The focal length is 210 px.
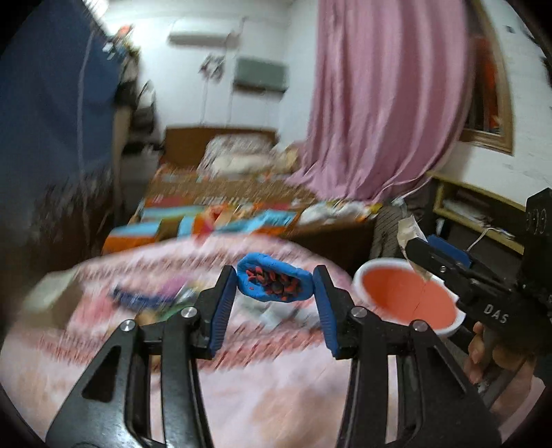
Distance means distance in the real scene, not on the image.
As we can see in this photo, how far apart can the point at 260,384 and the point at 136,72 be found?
2.914m

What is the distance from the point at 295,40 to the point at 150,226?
2.872m

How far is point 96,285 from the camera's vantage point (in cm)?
25.2

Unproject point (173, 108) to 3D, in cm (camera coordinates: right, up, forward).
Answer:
(-117.8, 132.8, 208.2)

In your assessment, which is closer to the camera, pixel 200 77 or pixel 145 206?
pixel 145 206

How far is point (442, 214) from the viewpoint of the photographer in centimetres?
62.4

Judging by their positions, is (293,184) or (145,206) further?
(293,184)

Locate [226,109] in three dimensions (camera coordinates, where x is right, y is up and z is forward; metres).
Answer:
(-0.560, 1.363, 2.331)

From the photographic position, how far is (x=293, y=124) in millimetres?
2383

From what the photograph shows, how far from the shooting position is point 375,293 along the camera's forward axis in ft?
1.502

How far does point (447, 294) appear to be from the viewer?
342 mm

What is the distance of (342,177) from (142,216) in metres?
1.229

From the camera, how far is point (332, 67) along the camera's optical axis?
1.254 meters

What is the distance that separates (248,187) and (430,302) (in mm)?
1373

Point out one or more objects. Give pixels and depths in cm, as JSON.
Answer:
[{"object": "sachet", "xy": [409, 234], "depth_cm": 13.9}, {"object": "pink curtain", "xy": [386, 103], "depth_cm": 94.5}, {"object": "crumpled blue wrapper", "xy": [275, 282], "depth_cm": 11.1}, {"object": "bin", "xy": [407, 296], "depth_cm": 44.5}]

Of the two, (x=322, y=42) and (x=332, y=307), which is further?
(x=322, y=42)

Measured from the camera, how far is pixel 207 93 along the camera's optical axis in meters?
2.167

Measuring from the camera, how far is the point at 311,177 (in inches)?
64.46
